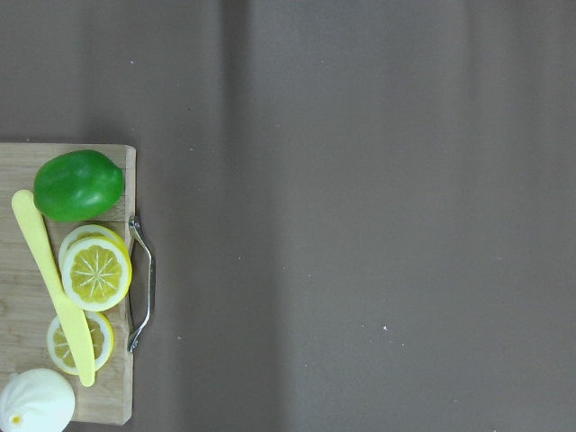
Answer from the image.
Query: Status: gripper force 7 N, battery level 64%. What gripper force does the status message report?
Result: The reported gripper force is 7 N.
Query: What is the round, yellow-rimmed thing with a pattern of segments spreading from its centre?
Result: It is a slice of lemon.
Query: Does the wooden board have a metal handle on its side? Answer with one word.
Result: Yes
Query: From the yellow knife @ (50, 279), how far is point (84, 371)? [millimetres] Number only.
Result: 81
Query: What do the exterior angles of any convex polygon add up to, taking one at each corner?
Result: They add up to 360 degrees.
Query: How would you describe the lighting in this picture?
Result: The lighting is rather dim and soft, with no harsh glare on the dark surface.
